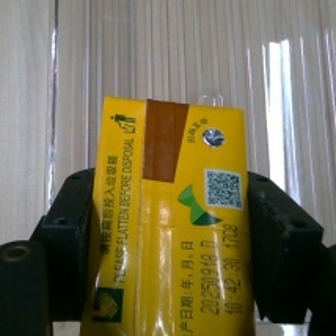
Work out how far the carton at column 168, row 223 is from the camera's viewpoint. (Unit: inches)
2.9 inches
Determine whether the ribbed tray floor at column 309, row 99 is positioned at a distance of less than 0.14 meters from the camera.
no
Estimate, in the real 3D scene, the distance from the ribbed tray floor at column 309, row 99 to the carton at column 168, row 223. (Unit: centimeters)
17.7 centimeters
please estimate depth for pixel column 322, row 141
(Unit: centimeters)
21.5 centimeters
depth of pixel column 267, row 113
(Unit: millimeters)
215 millimeters
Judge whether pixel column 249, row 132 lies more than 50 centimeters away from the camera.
no
